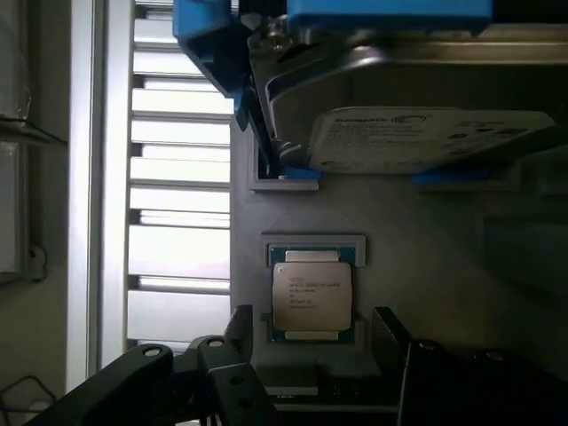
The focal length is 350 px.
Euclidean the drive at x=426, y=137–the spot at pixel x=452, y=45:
5.2 centimeters.
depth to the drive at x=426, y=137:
10.2 centimeters.
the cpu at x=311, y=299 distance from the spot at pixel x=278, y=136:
10.9 centimeters.
